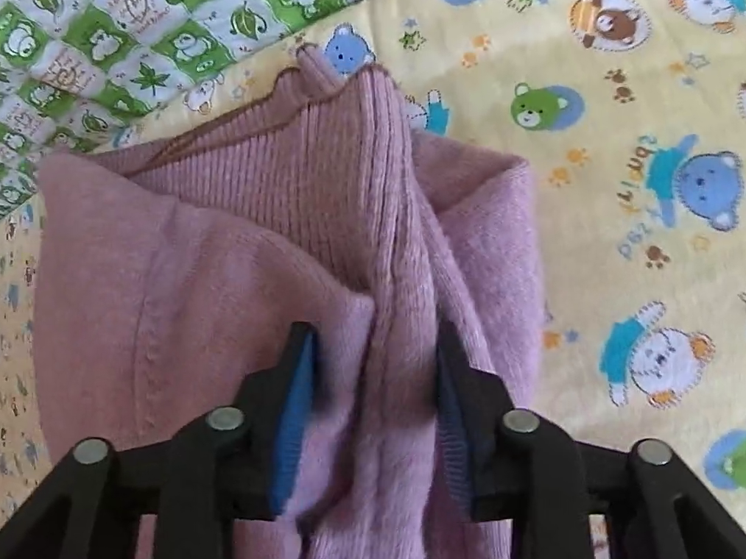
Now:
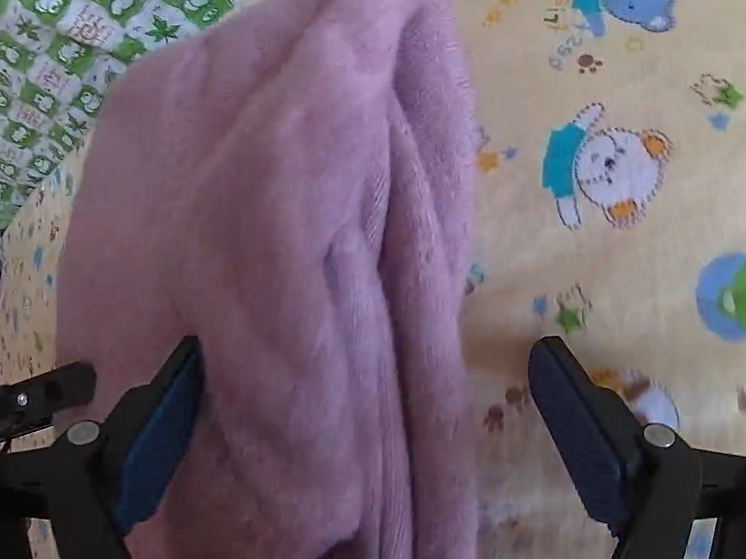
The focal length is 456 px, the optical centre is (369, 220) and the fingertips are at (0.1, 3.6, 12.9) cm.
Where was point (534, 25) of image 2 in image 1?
[606, 199]
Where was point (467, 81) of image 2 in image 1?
[539, 259]
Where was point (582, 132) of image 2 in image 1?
[642, 328]
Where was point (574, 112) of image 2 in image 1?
[636, 307]
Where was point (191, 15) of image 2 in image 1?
[183, 65]
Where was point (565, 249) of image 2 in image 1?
[610, 420]
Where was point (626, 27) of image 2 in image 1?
[695, 221]
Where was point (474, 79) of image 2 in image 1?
[543, 253]
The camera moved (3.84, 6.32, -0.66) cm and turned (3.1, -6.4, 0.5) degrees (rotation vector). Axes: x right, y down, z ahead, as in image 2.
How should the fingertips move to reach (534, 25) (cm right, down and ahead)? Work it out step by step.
Same point in image 1: (606, 199)
Lens distortion: too large to triangulate
Depth ≈ 13.3 cm
Right of the camera ≈ 5.4 cm
Down from the camera ≈ -6.4 cm
Offset = (right, down, depth) - fingertips = (5.4, -6.4, 13.3) - (0.1, 3.6, 12.9) = (5.3, -10.0, 0.4) cm
Would closing now pinch that exact spot? no
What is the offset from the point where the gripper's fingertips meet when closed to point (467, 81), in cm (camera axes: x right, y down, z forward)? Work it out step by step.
Same point in image 1: (539, 259)
Lens distortion: small
Without the rotation = (539, 259) rotated by (-3.1, 6.4, -0.5) degrees = (602, 285)
Shift in y = 285 - 81 = 204 px
Pixels from centre = 285 - 220 = 65 px
Depth = (focal length * move down - pixels from centre * move ahead) / shift = (456 * 6.32 - 65 * (-0.66)) / 204 = (2881.92 - (-42.9)) / 204 = 2924.82 / 204 = 14.3 cm
Right of the camera ≈ 3.2 cm
Down from the camera ≈ -4.6 cm
Offset = (right, down, depth) - fingertips = (3.2, -4.6, 14.3) - (0.1, 3.6, 12.9) = (3.1, -8.2, 1.4) cm
Would closing now pinch that exact spot? no
